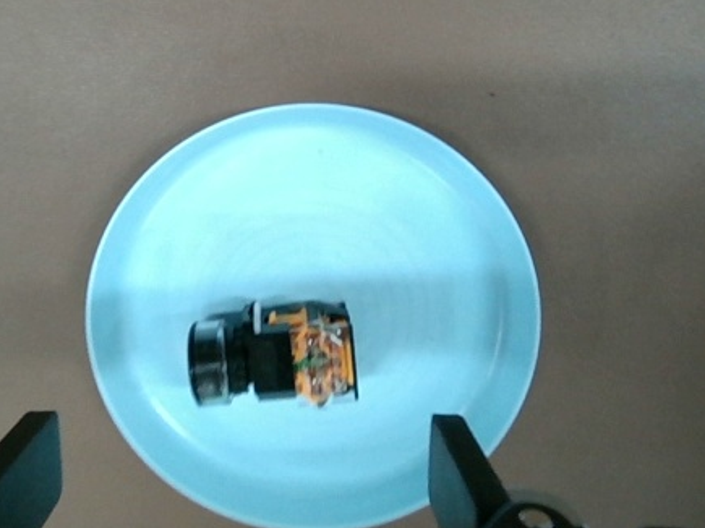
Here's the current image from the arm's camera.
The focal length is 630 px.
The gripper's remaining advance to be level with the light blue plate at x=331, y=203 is 10.2cm.
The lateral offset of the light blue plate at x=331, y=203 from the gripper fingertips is 3.0cm right.
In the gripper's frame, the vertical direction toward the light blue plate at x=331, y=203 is up.
